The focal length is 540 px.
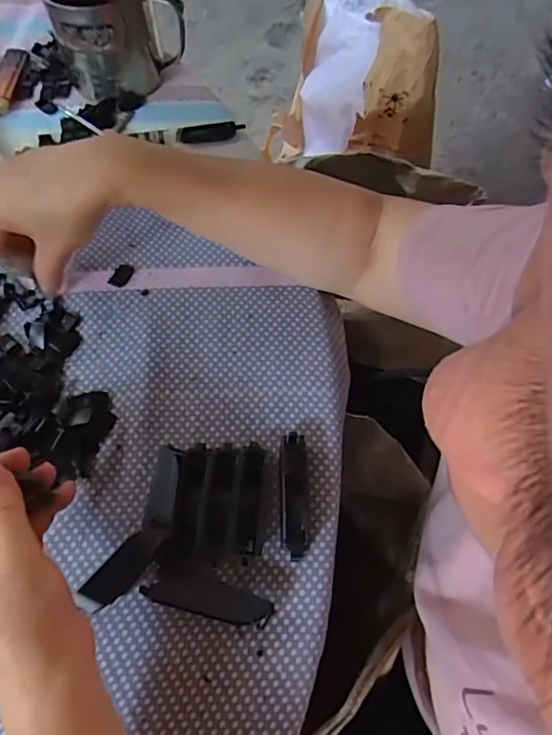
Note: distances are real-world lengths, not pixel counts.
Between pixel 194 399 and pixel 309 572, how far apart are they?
0.135 meters

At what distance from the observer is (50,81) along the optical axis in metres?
0.514

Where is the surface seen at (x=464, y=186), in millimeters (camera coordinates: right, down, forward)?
(265, -255, 765)

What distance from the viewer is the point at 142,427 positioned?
360 millimetres

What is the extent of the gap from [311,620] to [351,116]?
87.5cm

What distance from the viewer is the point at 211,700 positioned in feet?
0.968

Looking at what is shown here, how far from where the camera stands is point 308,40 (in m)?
1.173

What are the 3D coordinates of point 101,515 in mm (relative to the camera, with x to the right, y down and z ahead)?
(-108, 92, 337)

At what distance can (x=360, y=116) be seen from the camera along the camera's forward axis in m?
0.923

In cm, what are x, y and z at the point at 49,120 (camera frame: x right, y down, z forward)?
(-20.5, -22.3, 49.2)

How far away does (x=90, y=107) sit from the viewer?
0.497 m

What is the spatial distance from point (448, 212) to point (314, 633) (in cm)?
27.8

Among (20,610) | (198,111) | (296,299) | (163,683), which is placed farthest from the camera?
(198,111)

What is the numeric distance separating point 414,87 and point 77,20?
57.6 centimetres

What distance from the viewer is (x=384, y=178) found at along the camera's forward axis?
31.18 inches

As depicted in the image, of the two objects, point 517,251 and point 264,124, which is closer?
point 517,251

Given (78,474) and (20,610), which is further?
(78,474)

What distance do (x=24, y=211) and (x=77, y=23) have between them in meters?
0.211

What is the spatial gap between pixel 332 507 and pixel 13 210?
0.269 m

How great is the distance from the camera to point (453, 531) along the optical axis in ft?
1.115

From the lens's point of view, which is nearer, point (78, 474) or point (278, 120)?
point (78, 474)

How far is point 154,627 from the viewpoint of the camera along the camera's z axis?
31.1 cm

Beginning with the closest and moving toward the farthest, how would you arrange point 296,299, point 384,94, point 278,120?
point 296,299 → point 384,94 → point 278,120
